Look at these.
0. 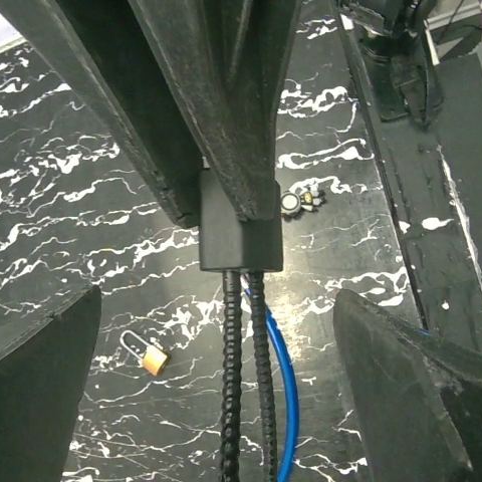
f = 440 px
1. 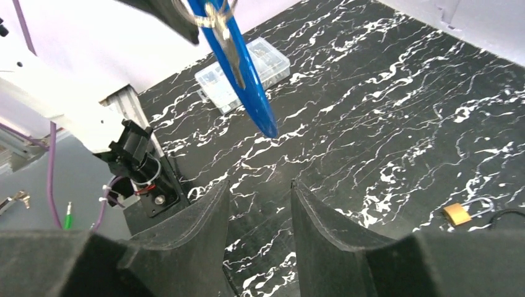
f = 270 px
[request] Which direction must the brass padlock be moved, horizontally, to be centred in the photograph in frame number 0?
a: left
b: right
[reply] b
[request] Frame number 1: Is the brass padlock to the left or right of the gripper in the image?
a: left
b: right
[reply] b
